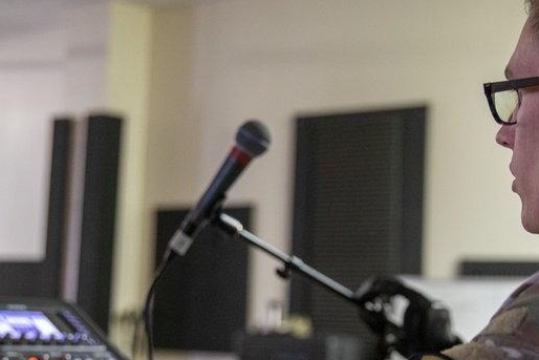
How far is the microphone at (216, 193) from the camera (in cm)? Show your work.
Opposite edges: (259, 120), (164, 262)
True size across the view ≈ 27.2 cm
Size in pixels = √((259 − 164)² + (262 − 120)²) = 171 px
Focal length ≈ 1010 px
Distance from the camera = focal length × true size / size in pixels = 1010 × 27.2 / 171 = 160.7 cm
